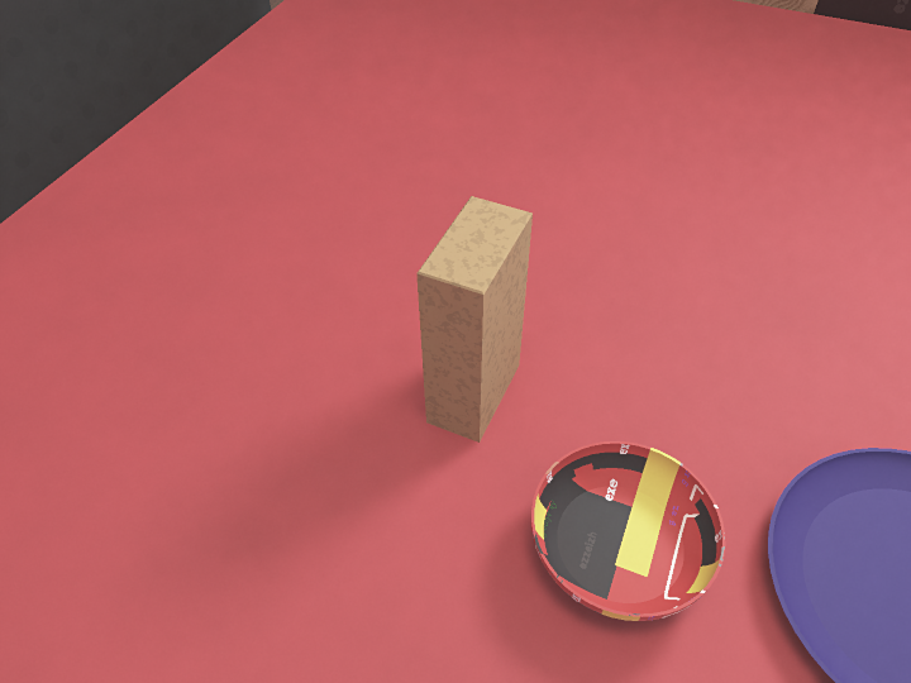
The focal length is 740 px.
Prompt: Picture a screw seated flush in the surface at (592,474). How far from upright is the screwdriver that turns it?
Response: 43°

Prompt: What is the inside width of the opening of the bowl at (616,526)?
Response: 82 mm

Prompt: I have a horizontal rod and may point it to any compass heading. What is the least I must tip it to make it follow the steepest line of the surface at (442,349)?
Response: 90°

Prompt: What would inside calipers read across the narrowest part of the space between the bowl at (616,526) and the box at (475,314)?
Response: 44 mm

